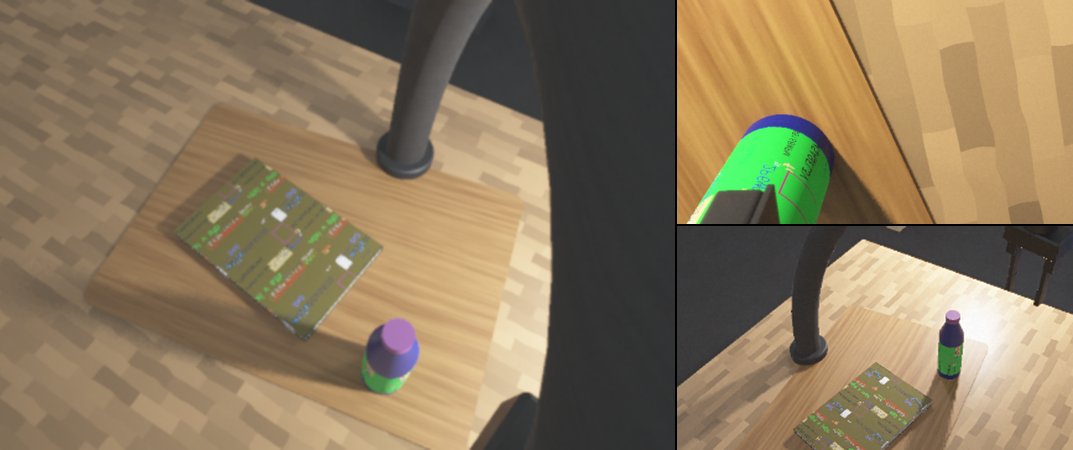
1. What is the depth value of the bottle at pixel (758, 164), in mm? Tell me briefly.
Somewhere near 289 mm.
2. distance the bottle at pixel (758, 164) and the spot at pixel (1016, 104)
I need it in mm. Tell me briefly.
Close to 137 mm.
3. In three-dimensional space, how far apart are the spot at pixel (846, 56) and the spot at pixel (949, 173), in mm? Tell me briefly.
Looks like 91 mm.
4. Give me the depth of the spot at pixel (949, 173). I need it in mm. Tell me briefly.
Around 345 mm.
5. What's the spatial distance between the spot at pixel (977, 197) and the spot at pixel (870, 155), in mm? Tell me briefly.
roughly 67 mm
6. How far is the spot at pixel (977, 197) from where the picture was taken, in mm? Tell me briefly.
Looks like 350 mm.
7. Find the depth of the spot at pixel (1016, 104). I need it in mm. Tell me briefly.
321 mm, roughly.
